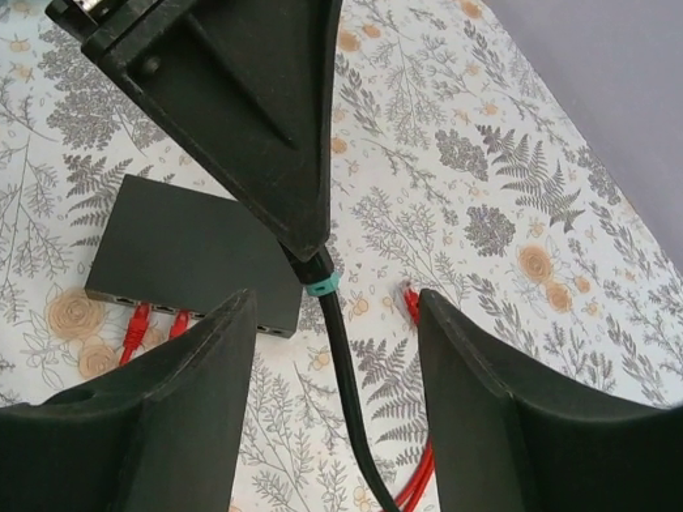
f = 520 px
Q1. Q: how far are the fingertips from the red plug at (139, 321)?
A1. The gap from the gripper tips to the red plug at (139, 321) is around 27.3 cm.

